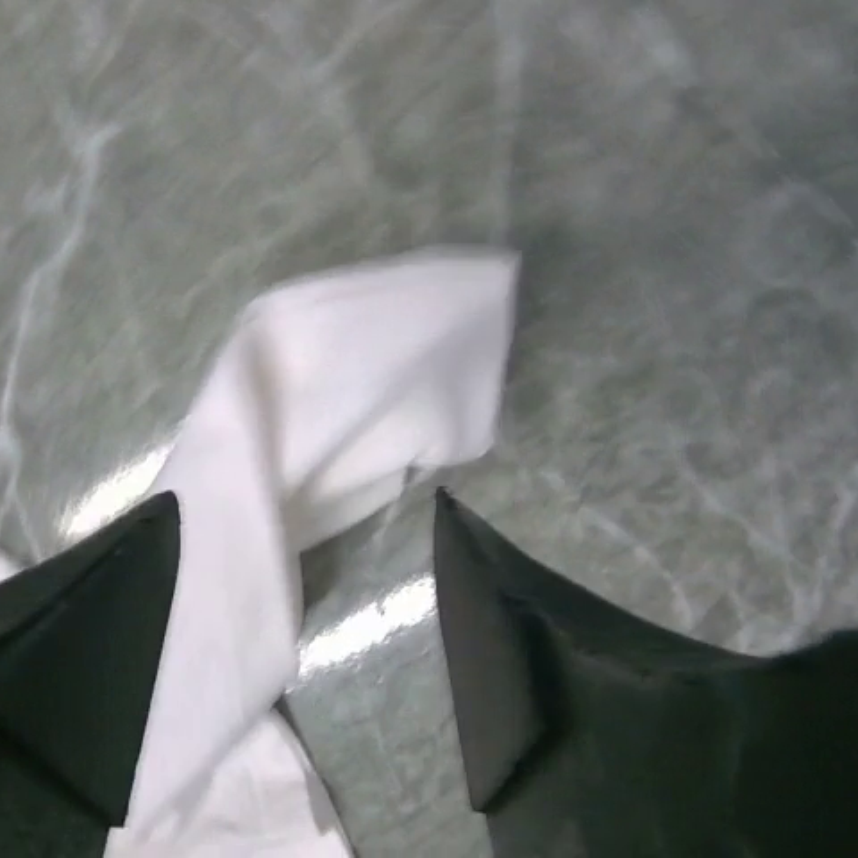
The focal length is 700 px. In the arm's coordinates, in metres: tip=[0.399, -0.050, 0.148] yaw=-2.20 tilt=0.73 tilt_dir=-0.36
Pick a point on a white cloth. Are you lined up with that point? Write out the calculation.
White cloth: pixel (356, 376)
Spot straight below the gripper: (379, 433)
Offset right in the picture ≈ -0.007 m
Offset up in the picture ≈ 0.020 m
Picture right, in the arm's axes = (cos(yaw), sin(yaw)) = (cos(-2.20), sin(-2.20)) = (-0.589, -0.808)
Picture up, in the arm's axes = (-sin(yaw), cos(yaw)) = (0.808, -0.589)
Move = offset right × picture right + offset up × picture up = -0.007 × (-0.589, -0.808) + 0.020 × (0.808, -0.589) = (0.020, -0.006) m
Goal = tip + move = (0.399, -0.050) + (0.020, -0.006) = (0.419, -0.056) m
Distance to move = √(0.020² + (-0.006)²) = 0.021 m
Lined up (within 0.02 m)? 0.021 ≥ 0.02, so no
